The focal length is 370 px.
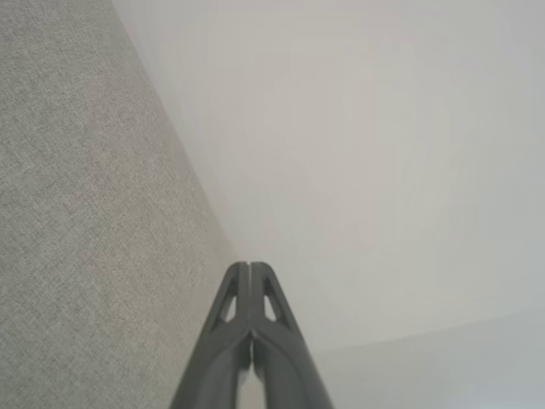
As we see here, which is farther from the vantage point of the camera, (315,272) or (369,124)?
(315,272)

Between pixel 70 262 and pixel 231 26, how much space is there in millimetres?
424

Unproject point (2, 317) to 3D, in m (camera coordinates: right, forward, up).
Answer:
(-0.121, 0.157, -0.050)

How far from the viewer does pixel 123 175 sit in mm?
275

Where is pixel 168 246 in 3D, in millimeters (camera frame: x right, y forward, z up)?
(-87, 307, -35)

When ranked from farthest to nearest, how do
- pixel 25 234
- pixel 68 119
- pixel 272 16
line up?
pixel 272 16
pixel 68 119
pixel 25 234

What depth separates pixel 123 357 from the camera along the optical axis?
221 millimetres

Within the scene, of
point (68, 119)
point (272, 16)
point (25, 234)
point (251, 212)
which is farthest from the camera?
point (251, 212)

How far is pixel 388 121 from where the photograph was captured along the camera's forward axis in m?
0.557

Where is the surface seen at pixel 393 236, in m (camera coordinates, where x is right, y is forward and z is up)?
(0.216, 0.665, -0.055)

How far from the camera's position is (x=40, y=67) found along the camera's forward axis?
0.223 m

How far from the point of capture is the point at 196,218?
0.392 metres

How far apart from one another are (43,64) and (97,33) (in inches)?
3.72

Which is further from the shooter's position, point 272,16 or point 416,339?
point 416,339

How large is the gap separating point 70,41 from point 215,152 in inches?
14.22

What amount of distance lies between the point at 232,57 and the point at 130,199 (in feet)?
1.109

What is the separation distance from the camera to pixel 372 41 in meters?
0.504

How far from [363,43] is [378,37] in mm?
21

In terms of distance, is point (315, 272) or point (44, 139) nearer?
point (44, 139)

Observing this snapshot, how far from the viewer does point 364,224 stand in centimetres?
66.1

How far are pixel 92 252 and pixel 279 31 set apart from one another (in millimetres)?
416

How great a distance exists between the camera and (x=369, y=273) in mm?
719

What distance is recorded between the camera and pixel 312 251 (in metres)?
0.710
